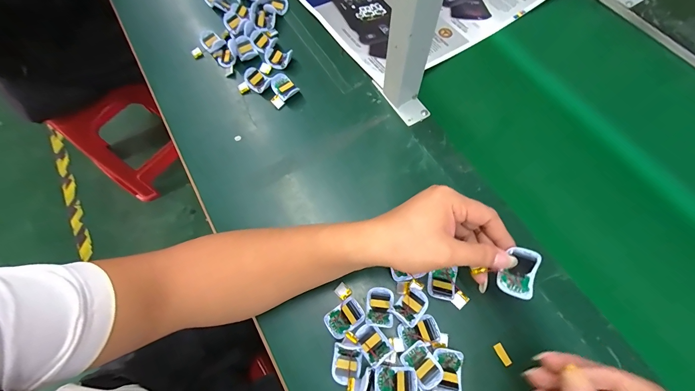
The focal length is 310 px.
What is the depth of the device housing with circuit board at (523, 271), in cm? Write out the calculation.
Opposite edges: (524, 248), (512, 296)
Physical size ≈ 4.5 cm
Apparent size = sqrt((524 - 512)^2 + (296 - 248)^2) = 49 px
Distance from the camera = focal length * physical size / apparent size = 310 * 4.5 / 49 = 28.5 cm
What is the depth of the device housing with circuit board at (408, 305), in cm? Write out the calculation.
Opposite edges: (423, 292), (400, 320)
Physical size ≈ 4.1 cm
Apparent size = sqrt((423 - 400)^2 + (320 - 292)^2) = 36 px
Distance from the camera = focal length * physical size / apparent size = 310 * 4.1 / 36 = 35.3 cm
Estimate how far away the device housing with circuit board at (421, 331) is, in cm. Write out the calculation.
Opposite edges: (398, 337), (436, 323)
Physical size ≈ 4.3 cm
Apparent size = sqrt((436 - 398)^2 + (337 - 323)^2) = 40 px
Distance from the camera = focal length * physical size / apparent size = 310 * 4.3 / 40 = 33.3 cm
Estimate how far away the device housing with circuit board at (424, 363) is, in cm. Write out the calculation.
Opposite edges: (409, 347), (437, 385)
Physical size ≈ 4.8 cm
Apparent size = sqrt((437 - 409)^2 + (385 - 347)^2) = 47 px
Distance from the camera = focal length * physical size / apparent size = 310 * 4.8 / 47 = 31.7 cm
